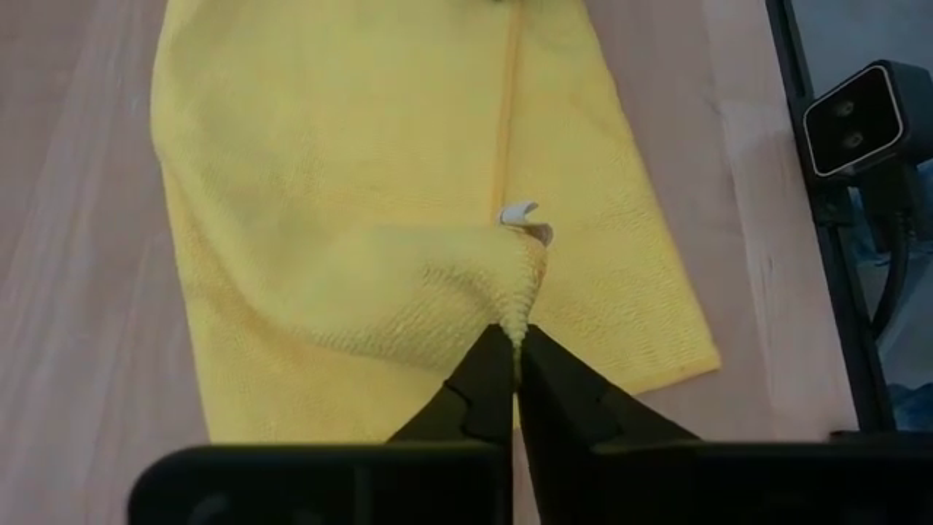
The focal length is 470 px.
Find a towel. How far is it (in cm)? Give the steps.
Pixel: (381, 190)
Endpoints: (173, 239), (637, 155)
Size in the image = sqrt((637 - 173)^2 + (239 - 155)^2) = 472 px
Actual size ≈ 21.8 cm
Depth = focal length * actual size / size in the image = 470 * 21.8 / 472 = 21.7 cm
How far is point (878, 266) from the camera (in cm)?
24.0
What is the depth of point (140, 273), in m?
0.193
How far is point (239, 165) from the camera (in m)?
0.205
